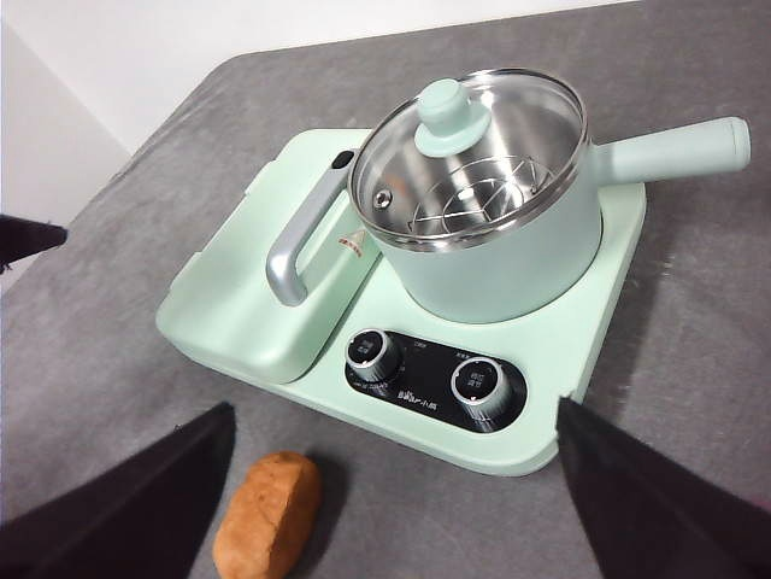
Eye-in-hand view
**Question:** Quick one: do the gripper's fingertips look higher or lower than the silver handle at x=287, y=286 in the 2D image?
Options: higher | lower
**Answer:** lower

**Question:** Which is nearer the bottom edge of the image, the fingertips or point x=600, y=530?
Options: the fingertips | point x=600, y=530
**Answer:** point x=600, y=530

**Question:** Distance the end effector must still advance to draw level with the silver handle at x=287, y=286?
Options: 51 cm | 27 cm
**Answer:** 27 cm

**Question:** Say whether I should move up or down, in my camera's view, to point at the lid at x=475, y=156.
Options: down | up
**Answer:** up

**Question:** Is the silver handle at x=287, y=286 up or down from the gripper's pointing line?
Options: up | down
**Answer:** down

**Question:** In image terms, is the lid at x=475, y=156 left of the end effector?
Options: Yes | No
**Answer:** No

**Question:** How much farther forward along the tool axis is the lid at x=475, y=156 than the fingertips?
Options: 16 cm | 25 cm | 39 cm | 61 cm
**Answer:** 25 cm

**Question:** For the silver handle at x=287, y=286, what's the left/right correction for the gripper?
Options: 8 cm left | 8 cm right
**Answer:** 8 cm left

